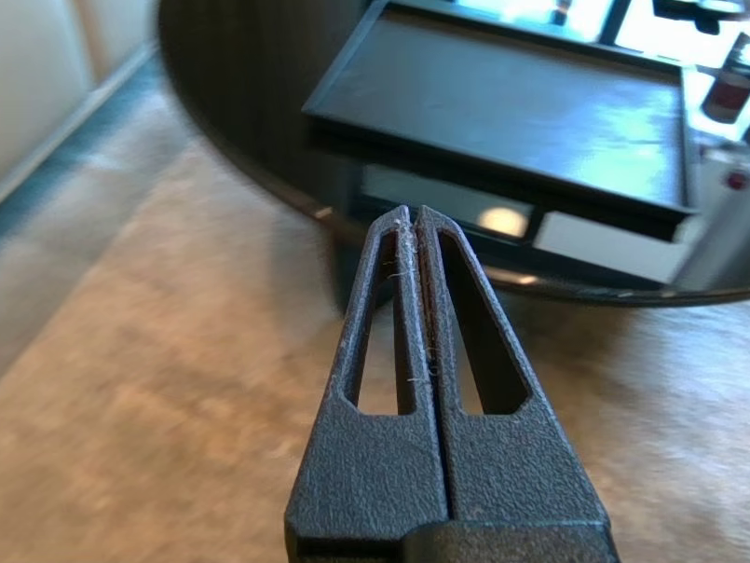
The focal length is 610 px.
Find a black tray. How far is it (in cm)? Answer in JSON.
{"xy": [461, 99], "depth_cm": 61.7}
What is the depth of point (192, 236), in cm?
108.4
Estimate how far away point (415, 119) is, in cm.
59.2
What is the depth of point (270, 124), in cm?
58.5
